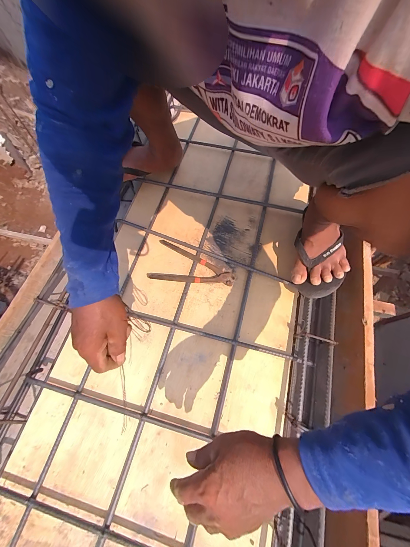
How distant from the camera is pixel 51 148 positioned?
273 millimetres

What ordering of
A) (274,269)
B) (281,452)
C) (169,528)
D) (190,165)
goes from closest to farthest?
1. (281,452)
2. (169,528)
3. (274,269)
4. (190,165)

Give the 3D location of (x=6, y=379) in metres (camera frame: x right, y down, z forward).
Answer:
(-0.431, 0.231, 0.492)

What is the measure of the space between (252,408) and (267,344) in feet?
0.450

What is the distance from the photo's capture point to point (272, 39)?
16.6 centimetres

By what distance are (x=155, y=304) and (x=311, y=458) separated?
1.422ft

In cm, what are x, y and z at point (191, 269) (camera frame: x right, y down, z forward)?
(-3.6, -1.0, 60.0)

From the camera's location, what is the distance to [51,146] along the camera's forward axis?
0.894 feet

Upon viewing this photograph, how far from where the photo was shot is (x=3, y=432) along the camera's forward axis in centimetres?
49.5

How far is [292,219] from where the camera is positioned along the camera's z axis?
2.090ft

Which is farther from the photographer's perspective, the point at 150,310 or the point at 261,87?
the point at 150,310

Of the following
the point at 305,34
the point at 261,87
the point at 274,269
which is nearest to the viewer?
the point at 305,34

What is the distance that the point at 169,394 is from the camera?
0.489 m

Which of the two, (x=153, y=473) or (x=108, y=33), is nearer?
(x=108, y=33)

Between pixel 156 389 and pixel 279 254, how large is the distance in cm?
44.8

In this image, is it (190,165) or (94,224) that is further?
(190,165)

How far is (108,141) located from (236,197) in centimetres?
45.0

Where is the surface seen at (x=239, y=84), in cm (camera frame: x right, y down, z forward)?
(3.0, -16.4, 19.7)

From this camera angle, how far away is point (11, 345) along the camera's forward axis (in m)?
0.476

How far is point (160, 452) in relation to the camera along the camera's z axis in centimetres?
44.8

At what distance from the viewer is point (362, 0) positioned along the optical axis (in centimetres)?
11.9

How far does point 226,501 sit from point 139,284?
45.2 centimetres

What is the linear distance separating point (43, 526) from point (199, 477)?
0.392 m
